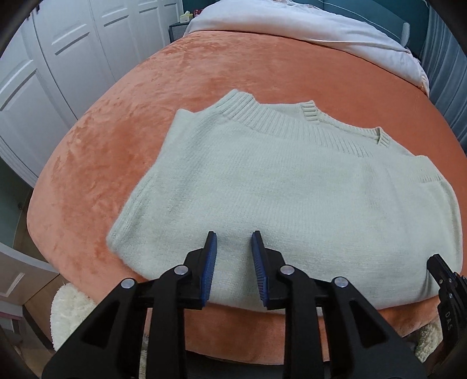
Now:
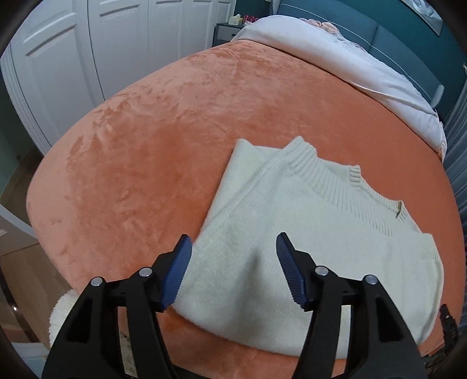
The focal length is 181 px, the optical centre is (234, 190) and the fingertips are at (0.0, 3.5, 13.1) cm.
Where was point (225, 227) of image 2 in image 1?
[155, 176]
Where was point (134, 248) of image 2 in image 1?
[101, 224]
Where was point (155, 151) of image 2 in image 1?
[113, 145]
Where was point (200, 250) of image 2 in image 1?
[135, 201]
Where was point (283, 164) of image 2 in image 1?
[213, 114]
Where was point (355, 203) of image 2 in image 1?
[316, 135]
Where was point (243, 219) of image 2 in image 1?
[169, 166]
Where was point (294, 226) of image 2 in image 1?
[232, 164]
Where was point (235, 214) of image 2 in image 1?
[162, 164]
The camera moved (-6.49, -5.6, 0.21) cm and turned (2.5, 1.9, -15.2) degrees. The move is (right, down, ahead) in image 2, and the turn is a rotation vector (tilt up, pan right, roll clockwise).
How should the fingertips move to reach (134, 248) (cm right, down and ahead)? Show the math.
In image 1: (101, 224)
Lens distortion: too large to triangulate
Estimated depth ≈ 16.0 cm
Right of the camera ≈ -10.3 cm
Down from the camera ≈ 6.0 cm
From the fingertips = (right, down, depth) - fingertips = (-10.3, 6.0, 16.0) - (0.0, 3.5, 13.1) = (-10.3, 2.5, 2.9) cm
If I closed now, would that point be between the fingertips? no
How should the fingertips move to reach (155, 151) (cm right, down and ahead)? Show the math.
In image 1: (113, 145)
Lens distortion: too large to triangulate
Estimated depth ≈ 22.6 cm
Right of the camera ≈ -10.8 cm
Down from the camera ≈ -5.3 cm
From the fingertips = (right, down, depth) - fingertips = (-10.8, -5.3, 22.6) - (0.0, 3.5, 13.1) = (-10.8, -8.8, 9.5) cm
If I closed now, would that point be between the fingertips? no
